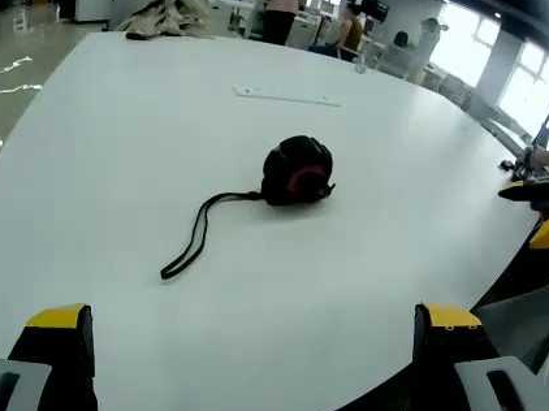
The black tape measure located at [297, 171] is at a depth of 13 in.
